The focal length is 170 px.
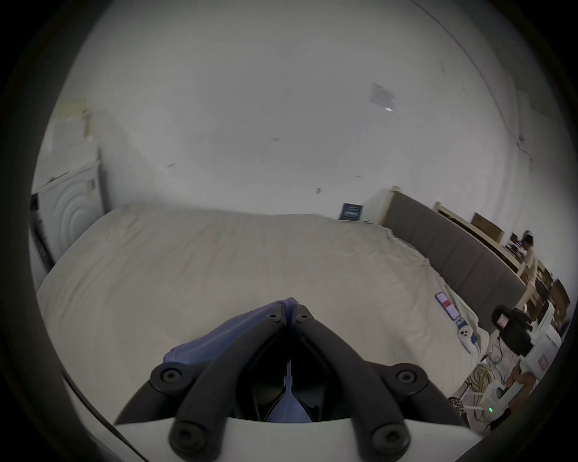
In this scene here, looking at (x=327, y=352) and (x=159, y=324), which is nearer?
(x=327, y=352)

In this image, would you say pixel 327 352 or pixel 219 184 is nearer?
pixel 327 352

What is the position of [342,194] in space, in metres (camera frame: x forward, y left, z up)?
(1.155, -0.373, 0.263)

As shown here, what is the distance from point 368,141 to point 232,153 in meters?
0.893

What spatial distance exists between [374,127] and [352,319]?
115.9 cm

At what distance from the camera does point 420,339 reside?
1.282ft

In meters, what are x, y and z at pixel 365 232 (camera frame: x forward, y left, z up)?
(1.036, -0.493, -0.007)

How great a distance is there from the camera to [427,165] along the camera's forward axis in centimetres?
113.5

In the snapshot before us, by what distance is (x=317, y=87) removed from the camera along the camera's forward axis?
77.3 centimetres

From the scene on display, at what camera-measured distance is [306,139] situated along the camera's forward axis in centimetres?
93.3

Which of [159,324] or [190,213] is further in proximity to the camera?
[190,213]

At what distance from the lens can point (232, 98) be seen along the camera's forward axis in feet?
2.419

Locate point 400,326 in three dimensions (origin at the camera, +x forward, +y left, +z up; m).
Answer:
(0.443, -0.377, -0.324)

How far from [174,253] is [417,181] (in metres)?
1.796

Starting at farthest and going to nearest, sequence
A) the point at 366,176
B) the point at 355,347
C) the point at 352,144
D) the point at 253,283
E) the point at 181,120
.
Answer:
the point at 366,176
the point at 352,144
the point at 181,120
the point at 253,283
the point at 355,347

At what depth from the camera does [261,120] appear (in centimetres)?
83.6

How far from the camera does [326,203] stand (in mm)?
1169

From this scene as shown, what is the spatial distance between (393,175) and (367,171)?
260 mm

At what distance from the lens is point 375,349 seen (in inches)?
14.61

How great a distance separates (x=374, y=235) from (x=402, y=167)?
26.35 inches

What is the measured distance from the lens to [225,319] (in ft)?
1.298

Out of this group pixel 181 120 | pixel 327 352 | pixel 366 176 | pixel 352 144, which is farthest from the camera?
pixel 366 176

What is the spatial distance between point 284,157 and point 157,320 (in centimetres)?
99.2
